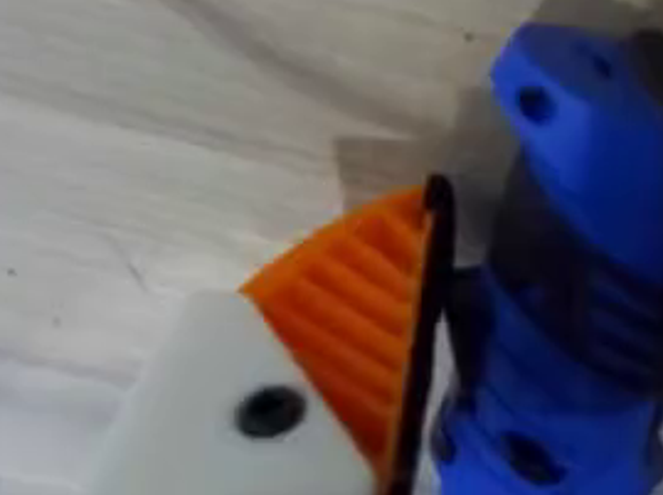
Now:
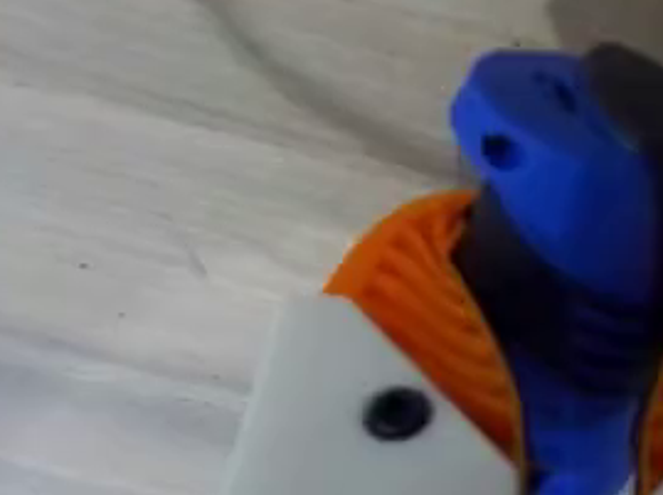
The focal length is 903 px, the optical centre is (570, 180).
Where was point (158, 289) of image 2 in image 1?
[95, 297]
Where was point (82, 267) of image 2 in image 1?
[12, 274]
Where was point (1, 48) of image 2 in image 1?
out of view
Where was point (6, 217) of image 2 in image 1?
out of view
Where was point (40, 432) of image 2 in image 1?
out of view
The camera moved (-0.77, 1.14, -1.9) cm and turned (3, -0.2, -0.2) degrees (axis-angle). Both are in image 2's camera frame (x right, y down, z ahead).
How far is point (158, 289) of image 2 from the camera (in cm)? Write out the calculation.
In image 1: (95, 297)
Lens distortion: small
With the camera's turn undone = (95, 297) rotated by (-3, 0.2, 0.2) degrees = (95, 344)
Shift in x = 95 - 158 = -63 px
Pixels from centre = 95 - 570 = -475 px
Depth = (focal length * move right - pixels from centre * move ahead) / shift = (903 * (-0.77) - (-475) * (-1.9)) / (-63) = (-695.31 - 902.5) / (-63) = -1597.81 / (-63) = 25.4 cm
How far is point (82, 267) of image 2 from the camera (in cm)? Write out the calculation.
In image 1: (12, 274)
Lens distortion: small
With the camera's turn undone = (12, 274) rotated by (-3, 0.2, 0.2) degrees = (12, 320)
Shift in x = 12 - 82 = -70 px
Pixels from centre = 12 - 570 = -558 px
Depth = (focal length * move right - pixels from centre * move ahead) / shift = (903 * (-0.77) - (-558) * (-1.9)) / (-70) = (-695.31 - 1060.2) / (-70) = -1755.51 / (-70) = 25.1 cm
